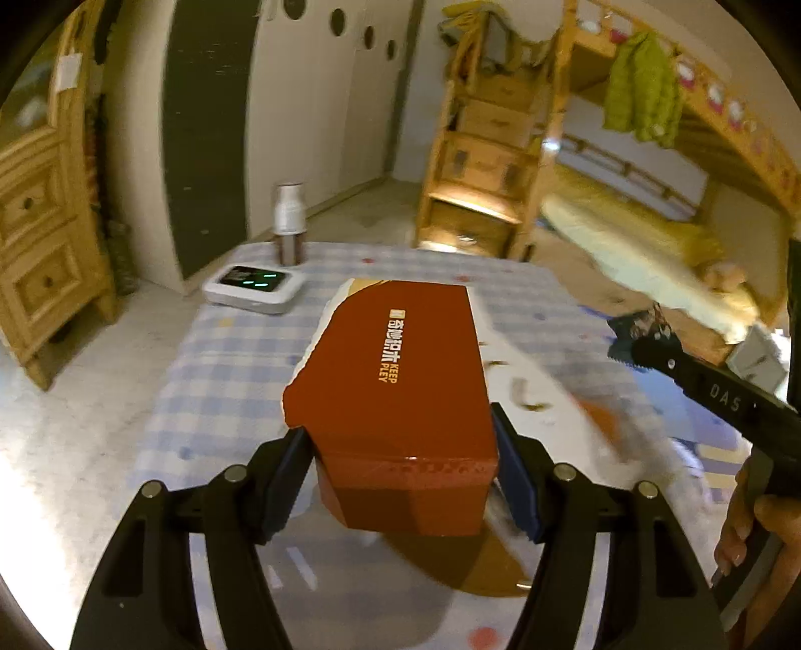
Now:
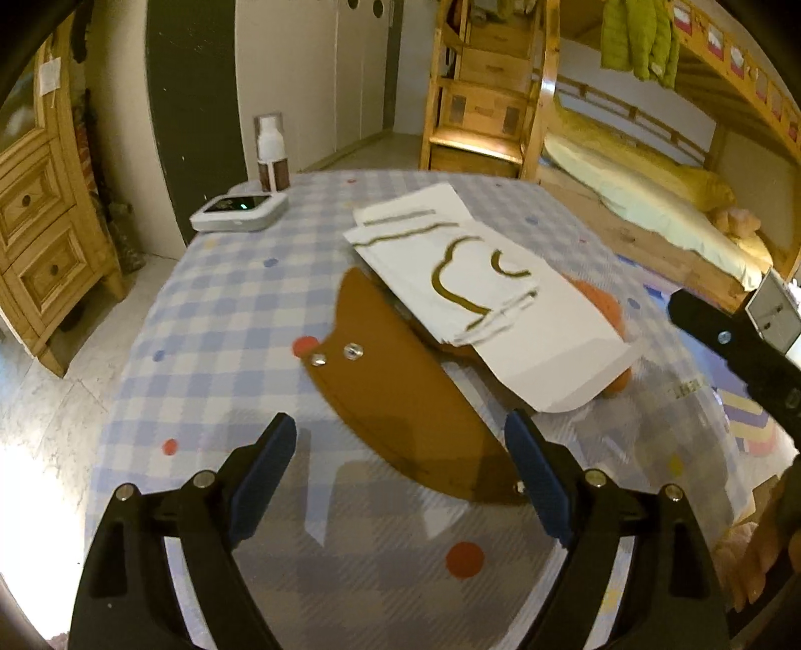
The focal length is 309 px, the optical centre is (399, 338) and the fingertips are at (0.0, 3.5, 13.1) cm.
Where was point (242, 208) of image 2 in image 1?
[261, 288]
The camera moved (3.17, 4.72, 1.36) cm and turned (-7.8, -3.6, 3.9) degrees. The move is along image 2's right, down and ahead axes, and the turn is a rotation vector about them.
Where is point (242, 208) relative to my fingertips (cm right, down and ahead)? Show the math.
Match in image 1: (261, 288)
Lens distortion: too large to triangulate
Estimated depth ≈ 23.9 cm
Right of the camera ≈ -14.4 cm
Down from the camera ≈ -11.9 cm
Offset = (right, down, depth) - fingertips = (-14.4, -11.9, 23.9) - (0.0, 3.5, 13.1) = (-14.4, -15.4, 10.8) cm
Is that point where the fingertips would close? no
